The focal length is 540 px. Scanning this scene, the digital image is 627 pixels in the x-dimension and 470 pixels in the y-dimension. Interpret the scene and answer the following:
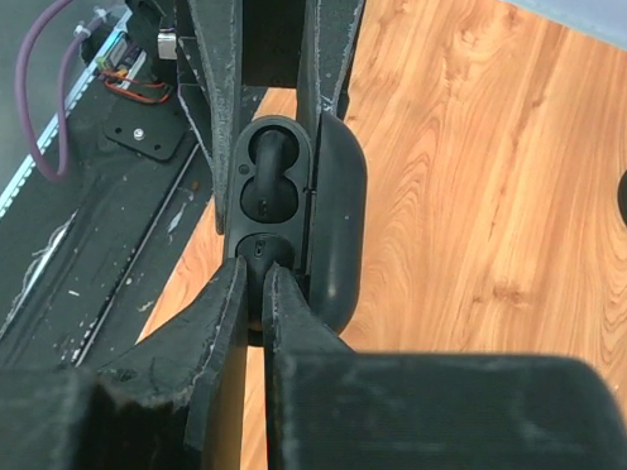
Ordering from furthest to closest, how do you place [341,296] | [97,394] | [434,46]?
[434,46] > [341,296] > [97,394]

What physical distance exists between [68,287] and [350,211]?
382mm

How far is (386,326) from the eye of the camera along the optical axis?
1.577ft

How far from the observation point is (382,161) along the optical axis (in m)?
0.527

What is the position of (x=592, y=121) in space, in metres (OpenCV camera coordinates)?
(0.289, -0.118, 0.576)

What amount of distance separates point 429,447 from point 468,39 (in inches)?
24.33

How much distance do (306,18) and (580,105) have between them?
1.619ft

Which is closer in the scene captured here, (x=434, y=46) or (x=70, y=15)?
(x=70, y=15)

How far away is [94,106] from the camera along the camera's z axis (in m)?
0.496

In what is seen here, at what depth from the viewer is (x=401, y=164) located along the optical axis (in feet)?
1.736

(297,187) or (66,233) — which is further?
(66,233)

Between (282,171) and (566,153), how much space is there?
19.37 inches

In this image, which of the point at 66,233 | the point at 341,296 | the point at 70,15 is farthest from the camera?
the point at 70,15

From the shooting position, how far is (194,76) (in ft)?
0.682

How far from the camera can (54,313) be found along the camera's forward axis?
0.441 m

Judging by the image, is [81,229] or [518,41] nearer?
[81,229]

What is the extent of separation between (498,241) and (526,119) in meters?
0.141

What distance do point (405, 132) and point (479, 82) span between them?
0.105 m

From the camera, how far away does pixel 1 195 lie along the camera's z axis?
46.0 centimetres

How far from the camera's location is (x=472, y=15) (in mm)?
595

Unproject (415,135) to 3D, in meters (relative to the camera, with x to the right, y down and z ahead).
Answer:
(0.100, -0.099, 0.541)

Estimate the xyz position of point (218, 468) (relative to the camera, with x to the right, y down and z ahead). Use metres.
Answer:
(-0.011, 0.028, 0.065)

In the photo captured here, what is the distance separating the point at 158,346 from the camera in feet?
0.289
